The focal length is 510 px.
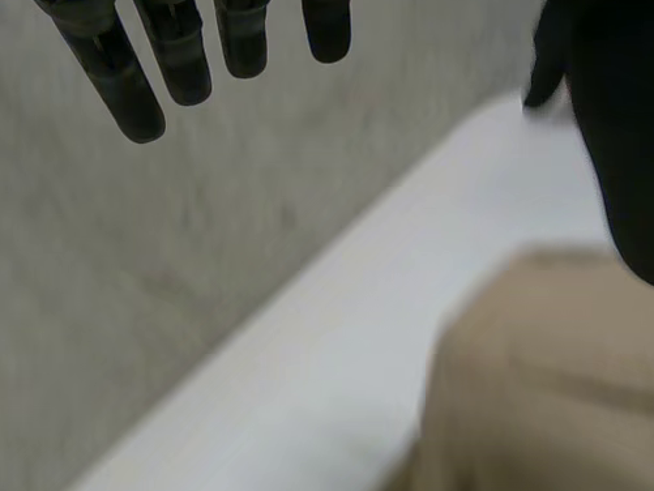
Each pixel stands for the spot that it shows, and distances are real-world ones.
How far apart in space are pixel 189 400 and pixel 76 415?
0.388 feet

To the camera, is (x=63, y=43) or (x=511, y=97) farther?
(x=511, y=97)

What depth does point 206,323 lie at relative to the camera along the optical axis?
630 millimetres

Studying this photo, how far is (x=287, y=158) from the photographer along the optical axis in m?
0.70

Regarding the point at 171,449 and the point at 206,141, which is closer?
the point at 171,449

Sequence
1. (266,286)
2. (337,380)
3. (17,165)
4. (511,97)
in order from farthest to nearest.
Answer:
(511,97) → (266,286) → (17,165) → (337,380)

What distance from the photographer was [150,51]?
60.6 centimetres

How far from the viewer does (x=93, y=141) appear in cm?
57.3

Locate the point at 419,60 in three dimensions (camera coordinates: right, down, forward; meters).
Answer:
(0.152, -0.304, 0.841)

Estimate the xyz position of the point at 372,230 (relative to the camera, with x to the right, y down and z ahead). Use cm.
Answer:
(6.2, -2.0, 69.4)

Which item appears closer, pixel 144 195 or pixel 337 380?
pixel 337 380

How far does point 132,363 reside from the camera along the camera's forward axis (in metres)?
0.58

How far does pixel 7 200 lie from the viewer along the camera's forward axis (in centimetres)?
52.7

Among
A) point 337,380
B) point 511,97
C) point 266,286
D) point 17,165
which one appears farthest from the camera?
point 511,97

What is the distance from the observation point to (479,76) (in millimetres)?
919

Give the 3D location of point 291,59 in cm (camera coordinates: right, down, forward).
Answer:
(-4.8, -25.7, 71.2)

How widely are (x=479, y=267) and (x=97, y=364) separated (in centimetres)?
41.7

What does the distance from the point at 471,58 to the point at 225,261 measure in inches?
23.11

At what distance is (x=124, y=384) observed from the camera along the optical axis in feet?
1.89

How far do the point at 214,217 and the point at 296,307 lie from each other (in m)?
0.15

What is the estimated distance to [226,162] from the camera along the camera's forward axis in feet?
2.15

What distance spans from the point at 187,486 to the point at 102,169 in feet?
1.15

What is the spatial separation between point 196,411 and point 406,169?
48.7 centimetres
